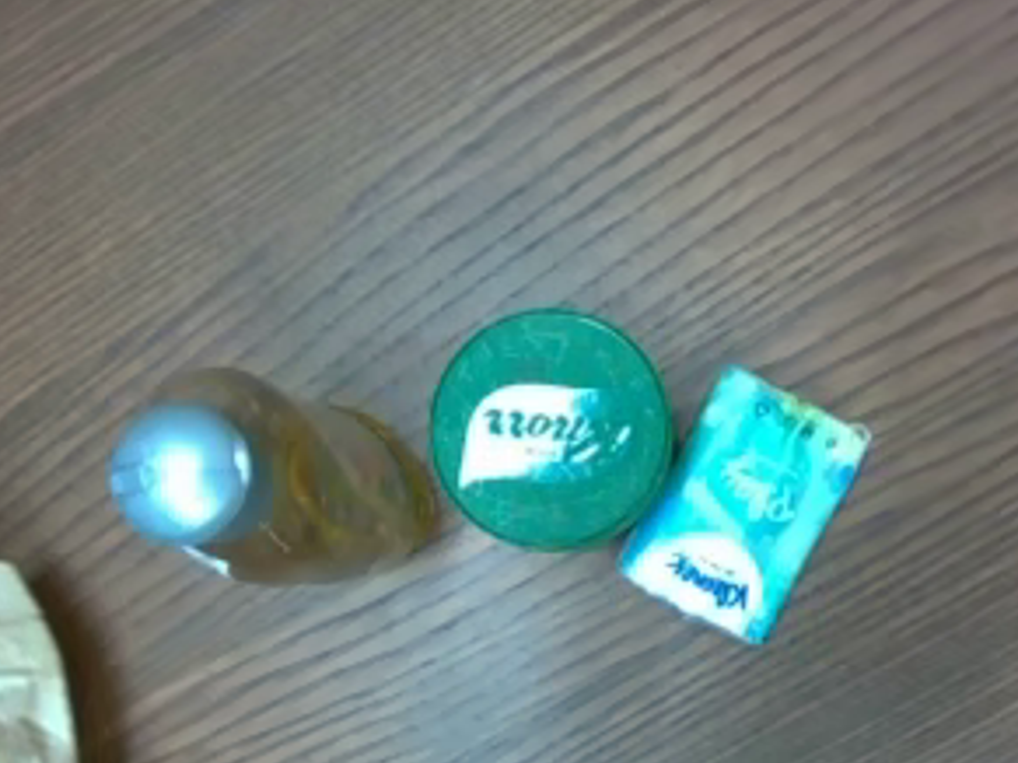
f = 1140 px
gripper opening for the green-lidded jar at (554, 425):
2.5 inches
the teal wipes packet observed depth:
13.8 inches
